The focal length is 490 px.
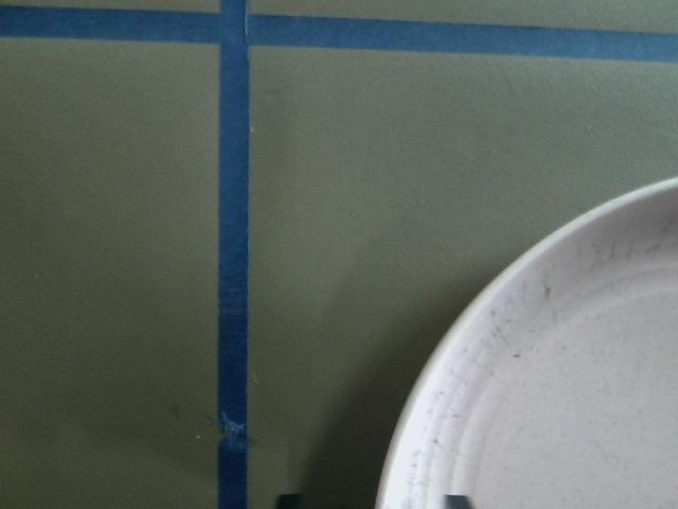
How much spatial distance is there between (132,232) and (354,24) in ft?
0.339

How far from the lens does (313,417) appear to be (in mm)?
174

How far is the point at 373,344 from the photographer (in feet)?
0.571

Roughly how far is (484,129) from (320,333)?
0.092 m

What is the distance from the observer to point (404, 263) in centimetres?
17.4

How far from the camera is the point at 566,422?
16.6 centimetres

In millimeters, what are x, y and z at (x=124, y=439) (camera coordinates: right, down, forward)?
(-74, 63, 170)

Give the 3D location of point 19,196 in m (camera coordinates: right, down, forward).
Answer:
(-0.107, -0.020, 0.164)

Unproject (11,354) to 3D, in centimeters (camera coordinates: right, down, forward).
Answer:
(-11.1, 3.3, 16.6)

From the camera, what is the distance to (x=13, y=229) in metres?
0.164

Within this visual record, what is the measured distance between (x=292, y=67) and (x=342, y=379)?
0.358 feet

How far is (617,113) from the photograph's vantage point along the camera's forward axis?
0.176m

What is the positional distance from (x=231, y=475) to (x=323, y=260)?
0.270 ft

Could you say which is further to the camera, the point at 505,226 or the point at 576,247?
the point at 505,226

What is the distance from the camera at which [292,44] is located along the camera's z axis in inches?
6.56

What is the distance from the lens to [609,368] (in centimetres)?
16.7

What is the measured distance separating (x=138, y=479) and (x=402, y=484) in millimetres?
91

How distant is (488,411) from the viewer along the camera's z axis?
6.44 inches

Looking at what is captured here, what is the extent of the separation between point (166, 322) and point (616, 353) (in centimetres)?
15.3

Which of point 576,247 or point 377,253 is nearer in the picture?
point 576,247
